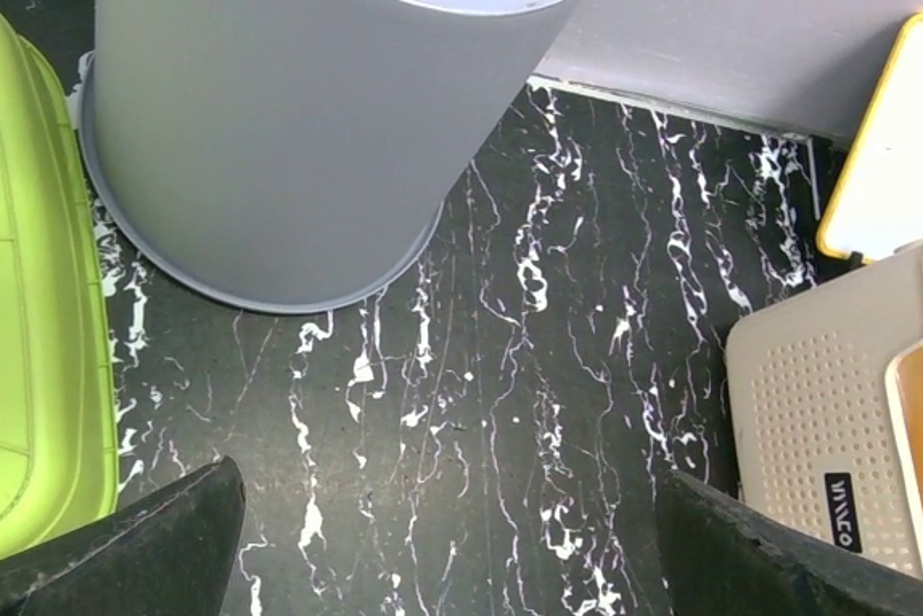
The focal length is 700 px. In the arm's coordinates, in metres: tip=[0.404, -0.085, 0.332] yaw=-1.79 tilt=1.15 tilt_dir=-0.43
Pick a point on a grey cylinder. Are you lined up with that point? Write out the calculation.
Grey cylinder: pixel (293, 116)
Going straight down, the gripper lands at: (238, 527)
Gap right in the picture ≈ -0.017 m, after correcting for the viewing angle (in raw pixels, the point is right of the landing spot)
Gap up in the picture ≈ 0.158 m
Picture right, in the arm's axes = (cos(yaw), sin(yaw)) = (cos(-1.79), sin(-1.79)) = (-0.217, -0.976)
Picture up, in the arm's axes = (-sin(yaw), cos(yaw)) = (0.976, -0.217)
Move = gap right × picture right + gap up × picture up = -0.017 × (-0.217, -0.976) + 0.158 × (0.976, -0.217) = (0.158, -0.018) m
Target = tip + move = (0.404, -0.085) + (0.158, -0.018) = (0.562, -0.103) m
Distance to move = √(0.158² + (-0.018)²) = 0.159 m
Lined up (within 0.02 m)? 0.159 ≥ 0.02, so no
